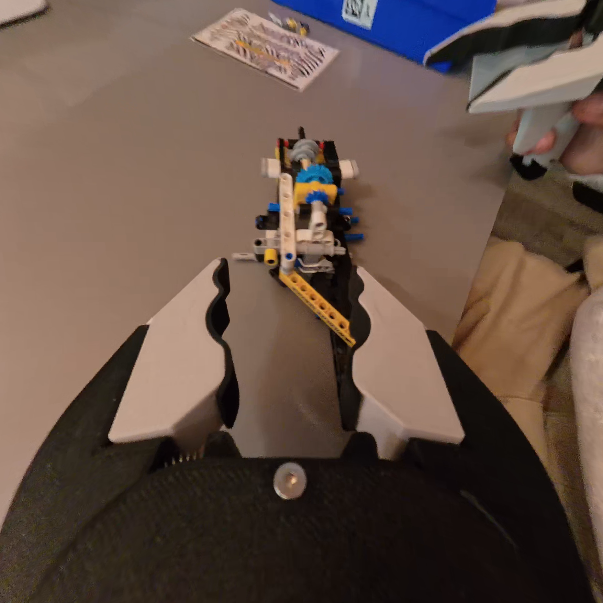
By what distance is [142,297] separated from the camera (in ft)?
0.581

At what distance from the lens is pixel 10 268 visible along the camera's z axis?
0.561 ft

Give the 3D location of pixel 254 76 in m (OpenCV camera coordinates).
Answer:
(-0.052, -0.247, 0.292)

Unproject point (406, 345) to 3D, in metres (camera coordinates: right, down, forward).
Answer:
(0.032, 0.013, 0.086)

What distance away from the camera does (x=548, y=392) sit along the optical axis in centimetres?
19.4

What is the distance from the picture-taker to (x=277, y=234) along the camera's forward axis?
0.614 feet

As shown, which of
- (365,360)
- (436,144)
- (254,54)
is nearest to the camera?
(365,360)

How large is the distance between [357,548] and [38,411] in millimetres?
178

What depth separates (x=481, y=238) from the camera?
0.242 m

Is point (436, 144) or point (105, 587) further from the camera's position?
point (436, 144)

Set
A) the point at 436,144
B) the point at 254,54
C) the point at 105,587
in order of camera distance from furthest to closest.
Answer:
the point at 254,54, the point at 436,144, the point at 105,587

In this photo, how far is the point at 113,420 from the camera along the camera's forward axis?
0.064m

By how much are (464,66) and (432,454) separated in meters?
0.501

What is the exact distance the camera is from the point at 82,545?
0.043m

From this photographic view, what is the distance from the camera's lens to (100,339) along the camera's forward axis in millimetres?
163

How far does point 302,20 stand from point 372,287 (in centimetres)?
44.6

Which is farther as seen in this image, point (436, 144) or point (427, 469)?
point (436, 144)

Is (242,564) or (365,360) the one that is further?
(365,360)

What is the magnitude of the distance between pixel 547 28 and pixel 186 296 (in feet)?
0.929

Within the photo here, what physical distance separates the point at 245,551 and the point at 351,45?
1.586 feet

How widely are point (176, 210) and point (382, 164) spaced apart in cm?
19.4

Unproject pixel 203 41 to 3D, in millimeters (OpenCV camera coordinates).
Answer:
(-114, -301, 305)

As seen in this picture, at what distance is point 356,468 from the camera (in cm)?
5.3
